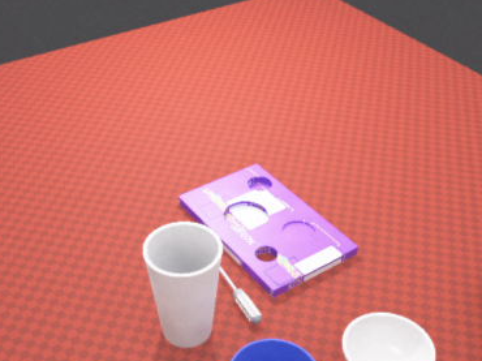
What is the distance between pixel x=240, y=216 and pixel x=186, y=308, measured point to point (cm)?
~22.3 cm.
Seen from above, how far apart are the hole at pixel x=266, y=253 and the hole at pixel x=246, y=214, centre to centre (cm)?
~7.2 cm.
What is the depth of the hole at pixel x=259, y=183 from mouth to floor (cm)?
~1.0 cm.
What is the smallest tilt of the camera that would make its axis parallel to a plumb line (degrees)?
~53 degrees.
